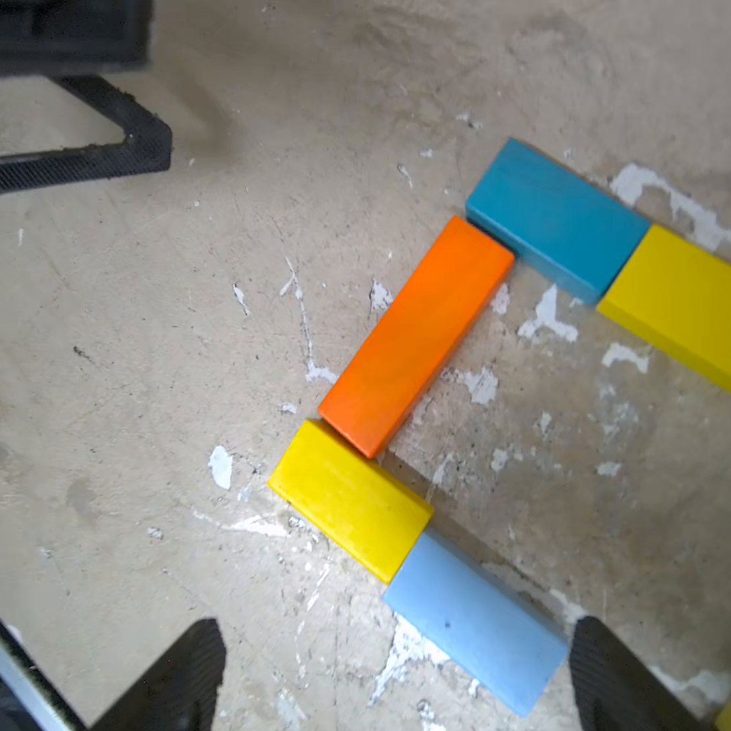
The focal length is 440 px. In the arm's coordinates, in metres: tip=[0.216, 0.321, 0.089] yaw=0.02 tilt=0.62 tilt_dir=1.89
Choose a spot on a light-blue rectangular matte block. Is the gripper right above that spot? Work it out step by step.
Light-blue rectangular matte block: at (474, 619)
Spot straight below the gripper: (432, 567)
Error right in the picture ≈ 0.015 m
Error up in the picture ≈ -0.016 m
Picture right, in the arm's axes = (cos(yaw), sin(yaw)) = (cos(0.02), sin(0.02)) = (1.000, 0.020)
Picture up, in the arm's axes = (-sin(yaw), cos(yaw)) = (-0.020, 1.000)
Move = error right × picture right + error up × picture up = 0.015 × (1.000, 0.020) + (-0.016) × (-0.020, 1.000) = (0.015, -0.016) m
Target = tip + move = (0.216, 0.321) + (0.015, -0.016) = (0.231, 0.305) m
Length of the move = √(0.015² + (-0.016)²) = 0.022 m
Lined up (within 0.02 m)? 0.022 ≥ 0.02, so no
